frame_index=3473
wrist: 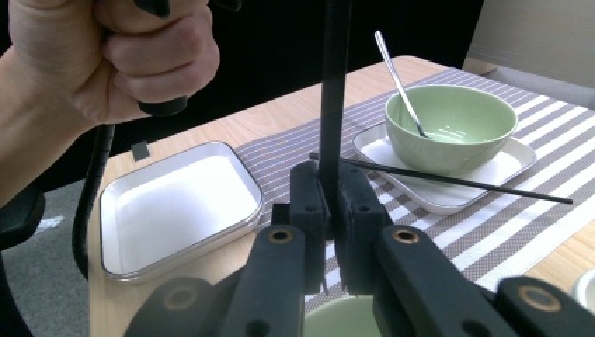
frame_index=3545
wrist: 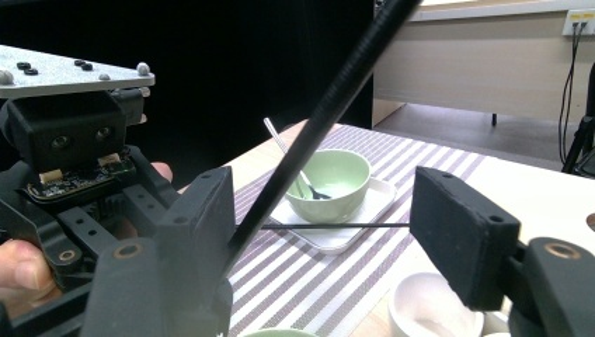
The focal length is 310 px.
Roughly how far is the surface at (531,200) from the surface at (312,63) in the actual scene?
97.0 centimeters
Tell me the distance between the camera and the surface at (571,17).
Depth: 108.7 centimeters.
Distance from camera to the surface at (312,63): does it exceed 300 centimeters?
No.
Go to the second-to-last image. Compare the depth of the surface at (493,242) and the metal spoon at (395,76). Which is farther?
The metal spoon at (395,76) is deeper.
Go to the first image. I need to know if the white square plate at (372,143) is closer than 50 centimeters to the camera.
Yes.
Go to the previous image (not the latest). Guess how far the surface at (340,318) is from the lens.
Its depth is about 14.6 centimeters.
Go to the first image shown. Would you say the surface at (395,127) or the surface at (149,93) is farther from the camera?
The more distant is the surface at (395,127).
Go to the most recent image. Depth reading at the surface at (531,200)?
It's about 38.0 centimeters away.
